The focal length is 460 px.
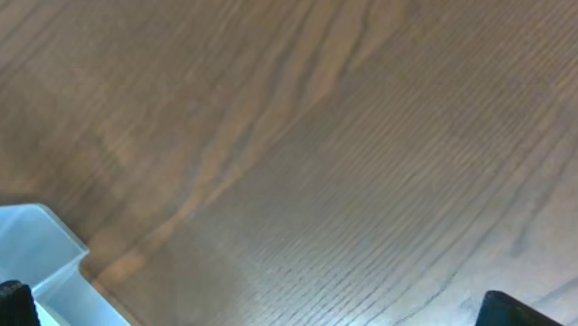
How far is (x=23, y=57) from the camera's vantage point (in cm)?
37.0

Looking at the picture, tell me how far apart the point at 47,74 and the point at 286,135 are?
0.684 feet

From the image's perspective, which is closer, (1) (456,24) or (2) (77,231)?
(1) (456,24)

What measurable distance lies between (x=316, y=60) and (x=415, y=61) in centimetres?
7.2

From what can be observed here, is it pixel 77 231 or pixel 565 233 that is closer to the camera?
pixel 565 233

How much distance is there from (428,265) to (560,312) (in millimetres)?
96

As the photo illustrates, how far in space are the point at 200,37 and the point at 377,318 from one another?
0.256 metres

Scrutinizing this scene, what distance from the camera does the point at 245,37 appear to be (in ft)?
1.153

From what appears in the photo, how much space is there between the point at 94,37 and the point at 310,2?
178 millimetres

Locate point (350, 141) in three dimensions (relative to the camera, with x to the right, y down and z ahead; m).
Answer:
(0.045, -0.017, 0.350)

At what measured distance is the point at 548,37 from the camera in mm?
333

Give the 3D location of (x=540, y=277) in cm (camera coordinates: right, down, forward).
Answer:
(18.0, 8.2, 34.6)

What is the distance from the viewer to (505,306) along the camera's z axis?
0.280 ft

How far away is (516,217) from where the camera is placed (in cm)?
34.4

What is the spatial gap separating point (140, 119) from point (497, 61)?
27.1 cm

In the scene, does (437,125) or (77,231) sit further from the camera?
(77,231)

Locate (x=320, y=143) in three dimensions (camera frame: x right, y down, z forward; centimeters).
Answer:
(2.3, -1.5, 35.3)

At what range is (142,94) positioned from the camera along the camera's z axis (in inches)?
14.28

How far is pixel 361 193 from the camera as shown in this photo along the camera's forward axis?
13.89 inches

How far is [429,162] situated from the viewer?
34.7 cm

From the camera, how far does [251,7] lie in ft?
1.146
